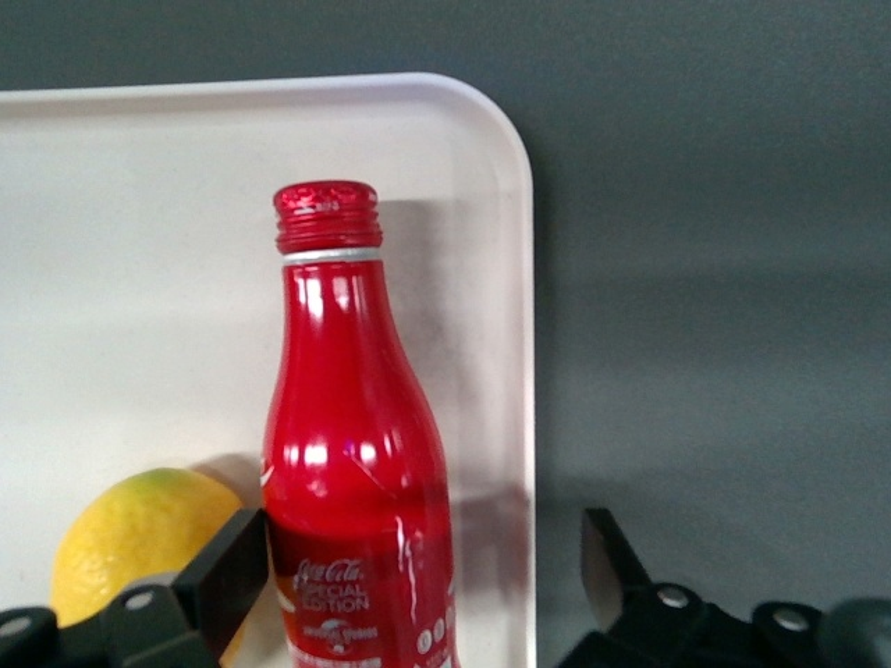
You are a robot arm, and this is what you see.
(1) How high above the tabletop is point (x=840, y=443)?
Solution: Approx. 0 mm.
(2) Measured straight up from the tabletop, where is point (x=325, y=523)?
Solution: Approx. 57 mm.
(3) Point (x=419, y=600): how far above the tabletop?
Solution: Approx. 52 mm.
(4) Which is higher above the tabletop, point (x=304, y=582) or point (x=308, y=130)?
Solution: Point (x=304, y=582).
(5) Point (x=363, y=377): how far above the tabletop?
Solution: Approx. 49 mm.
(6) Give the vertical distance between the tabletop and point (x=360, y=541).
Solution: Approx. 57 mm.
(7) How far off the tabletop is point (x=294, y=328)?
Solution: Approx. 45 mm.
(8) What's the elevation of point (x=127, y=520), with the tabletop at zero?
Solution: Approx. 39 mm.
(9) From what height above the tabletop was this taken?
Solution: Approx. 179 mm.
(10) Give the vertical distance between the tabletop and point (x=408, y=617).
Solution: Approx. 54 mm.
